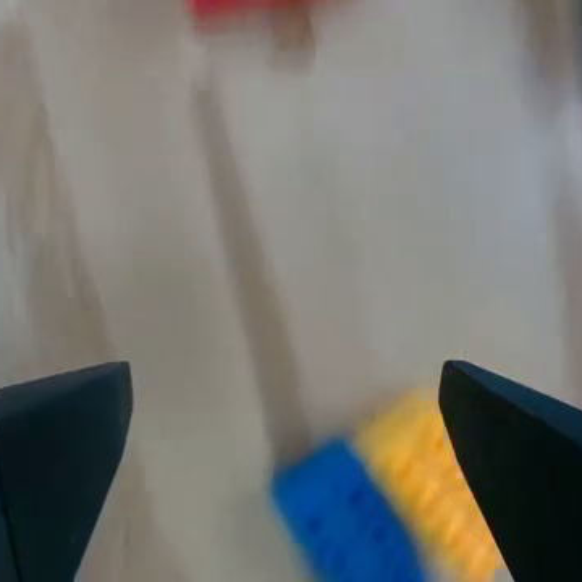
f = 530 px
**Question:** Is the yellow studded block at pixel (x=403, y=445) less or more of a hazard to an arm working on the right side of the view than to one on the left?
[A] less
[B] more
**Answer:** [B] more

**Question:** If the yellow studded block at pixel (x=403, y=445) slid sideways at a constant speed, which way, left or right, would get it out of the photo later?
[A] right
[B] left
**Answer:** [B] left

